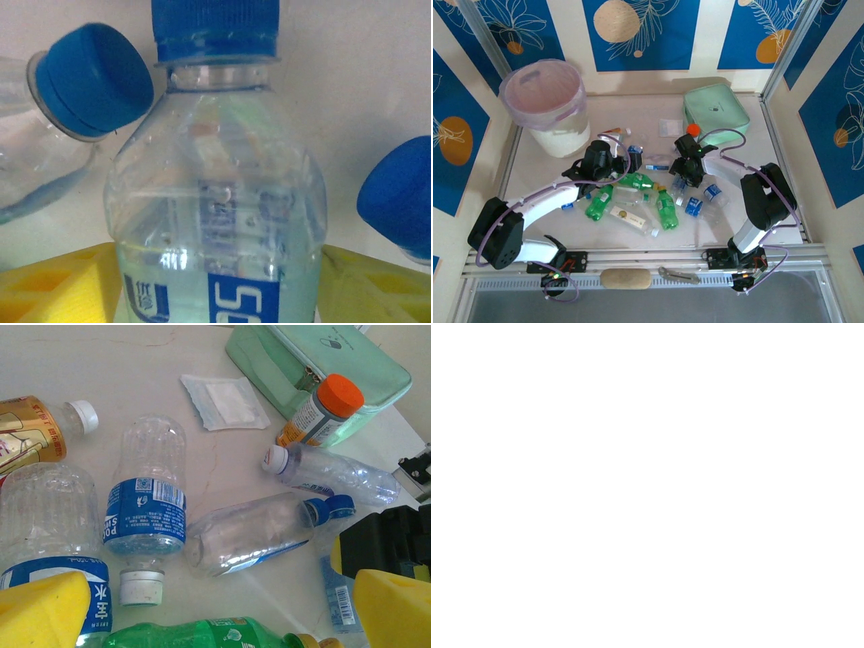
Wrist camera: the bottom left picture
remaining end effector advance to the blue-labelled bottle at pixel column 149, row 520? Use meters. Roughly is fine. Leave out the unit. 0.09
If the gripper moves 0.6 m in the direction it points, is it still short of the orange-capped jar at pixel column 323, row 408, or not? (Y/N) N.
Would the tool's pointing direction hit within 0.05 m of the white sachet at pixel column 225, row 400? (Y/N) Y.
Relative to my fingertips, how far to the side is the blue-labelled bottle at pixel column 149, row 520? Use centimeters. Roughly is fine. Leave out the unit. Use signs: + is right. -5
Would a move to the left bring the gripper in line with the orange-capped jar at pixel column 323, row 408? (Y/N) N.
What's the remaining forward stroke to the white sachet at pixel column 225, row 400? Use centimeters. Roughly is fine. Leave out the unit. 32
